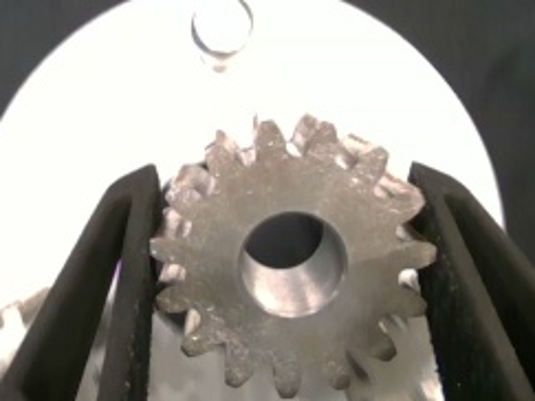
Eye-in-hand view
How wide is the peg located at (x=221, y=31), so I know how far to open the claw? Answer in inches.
0.5 inches.
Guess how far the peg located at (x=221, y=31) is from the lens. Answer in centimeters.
15.4 centimeters.
